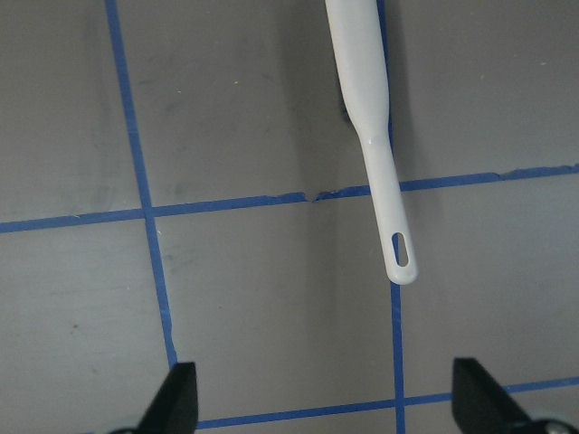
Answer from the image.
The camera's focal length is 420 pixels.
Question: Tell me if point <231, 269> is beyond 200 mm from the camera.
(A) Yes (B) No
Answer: (A) Yes

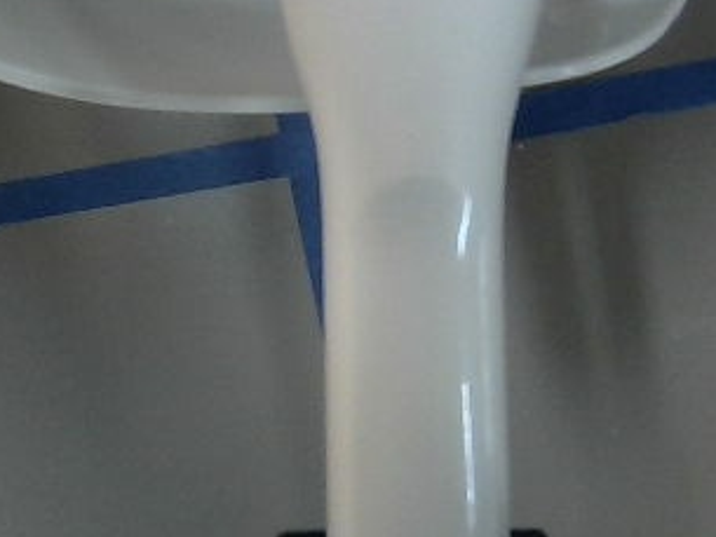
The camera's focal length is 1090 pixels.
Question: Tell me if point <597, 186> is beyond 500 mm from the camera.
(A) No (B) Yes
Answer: (A) No

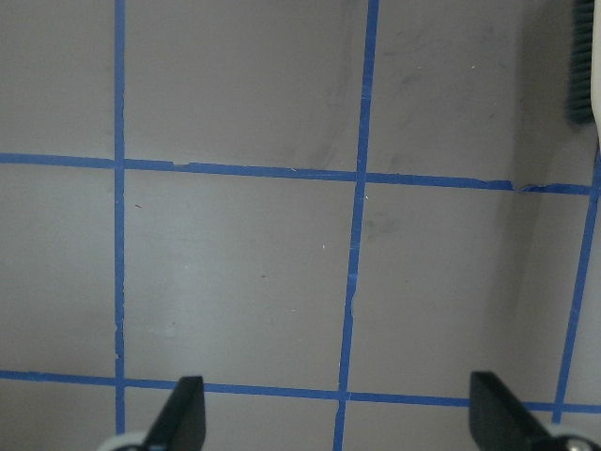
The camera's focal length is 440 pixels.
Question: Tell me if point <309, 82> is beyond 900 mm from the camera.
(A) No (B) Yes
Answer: (A) No

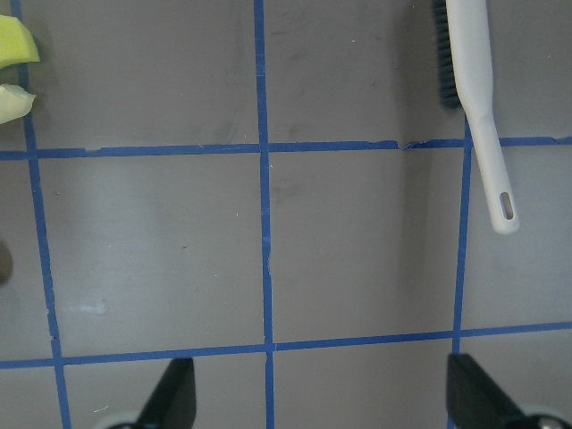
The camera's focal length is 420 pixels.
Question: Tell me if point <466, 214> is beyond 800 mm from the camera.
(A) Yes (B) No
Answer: (B) No

